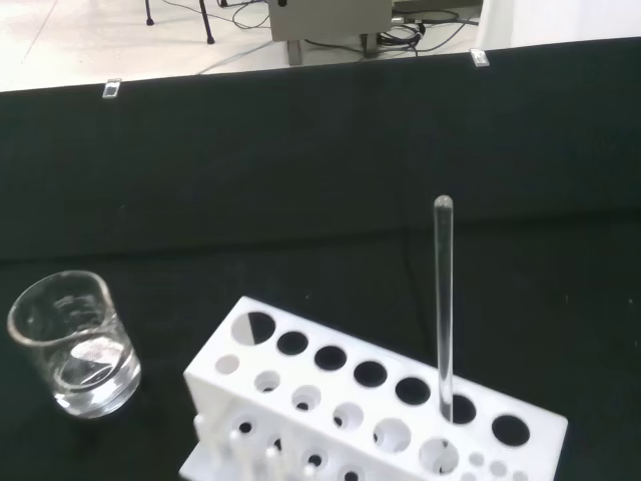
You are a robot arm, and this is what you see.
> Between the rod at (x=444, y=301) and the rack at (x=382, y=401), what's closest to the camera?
The rod.
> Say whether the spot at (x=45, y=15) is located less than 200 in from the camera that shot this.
Yes.
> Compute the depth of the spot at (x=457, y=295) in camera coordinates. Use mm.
542 mm.
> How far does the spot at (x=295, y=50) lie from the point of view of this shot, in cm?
238.7 cm.
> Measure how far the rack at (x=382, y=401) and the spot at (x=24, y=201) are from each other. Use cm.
48.8 cm.
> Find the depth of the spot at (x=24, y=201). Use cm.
67.1 cm.
